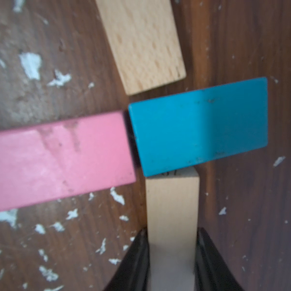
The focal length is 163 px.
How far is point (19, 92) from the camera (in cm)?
6.6
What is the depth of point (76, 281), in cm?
9.5
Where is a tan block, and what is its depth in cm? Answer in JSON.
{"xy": [172, 201], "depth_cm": 7.1}
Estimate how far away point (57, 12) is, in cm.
6.2
